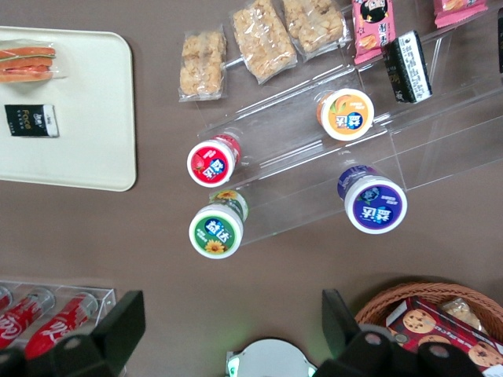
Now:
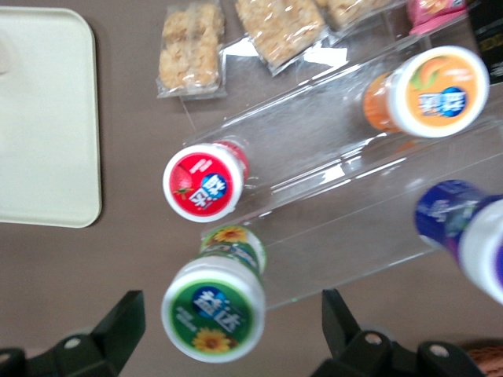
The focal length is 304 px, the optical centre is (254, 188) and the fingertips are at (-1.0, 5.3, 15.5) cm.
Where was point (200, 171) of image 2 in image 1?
[209, 157]
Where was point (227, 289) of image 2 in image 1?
[223, 220]
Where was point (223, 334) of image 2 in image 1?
[220, 243]
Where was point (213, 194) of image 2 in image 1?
[216, 170]
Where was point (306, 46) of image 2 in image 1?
[282, 68]
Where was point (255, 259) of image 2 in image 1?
[240, 209]
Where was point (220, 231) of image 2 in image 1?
[220, 192]
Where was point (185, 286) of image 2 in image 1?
[201, 218]
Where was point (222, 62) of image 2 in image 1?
[224, 74]
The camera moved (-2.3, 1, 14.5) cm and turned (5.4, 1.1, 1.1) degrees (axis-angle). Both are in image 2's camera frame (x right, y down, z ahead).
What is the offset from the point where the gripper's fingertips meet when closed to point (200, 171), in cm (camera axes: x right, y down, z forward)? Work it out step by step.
In image 1: (209, 157)
Lens distortion: small
With the camera's turn undone = (209, 157) rotated by (-5.4, -1.1, -1.1) degrees = (203, 187)
Parallax in y = 187 − 171 = 16 px
Pixels from centre = 187 − 188 = -1 px
Depth = (focal length × move down − pixels from centre × move ahead) ÷ parallax = (304 × 1 − (-1) × 14.5) ÷ 16 = (304 − (-14.5)) ÷ 16 = 318.5 ÷ 16 = 19.9 cm
Right of the camera = (x − centre x) × depth ÷ focal length = (200 − 254) × 19.9 ÷ 304 = -3.5 cm
Down from the camera = (y − centre y) × depth ÷ focal length = (171 − 188) × 19.9 ÷ 304 = -1.1 cm
Offset = (right, down, depth) − fingertips = (-3.5, -1.1, 19.9) − (-1.0, 5.3, 15.5) = (-2.5, -6.4, 4.4) cm
Between the fingers? no
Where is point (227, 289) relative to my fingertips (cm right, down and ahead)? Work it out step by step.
In image 1: (223, 220)
Lens distortion: small
With the camera's turn undone = (223, 220) rotated by (-5.4, -1.1, -1.1) degrees = (217, 250)
Parallax in y = 250 − 289 = -39 px
Pixels from centre = 250 − 188 = 62 px
Depth = (focal length × move down − pixels from centre × move ahead) ÷ parallax = (304 × 1 − 62 × 14.5) ÷ (-39) = (304 − 899) ÷ (-39) = -595 ÷ (-39) = 15.3 cm
Right of the camera = (x − centre x) × depth ÷ focal length = (227 − 254) × 15.3 ÷ 304 = -1.4 cm
Down from the camera = (y − centre y) × depth ÷ focal length = (289 − 188) × 15.3 ÷ 304 = 5.1 cm
Offset = (right, down, depth) − fingertips = (-1.4, 5.1, 15.3) − (-1.0, 5.3, 15.5) = (-0.4, -0.2, -0.2) cm
Between the fingers? yes
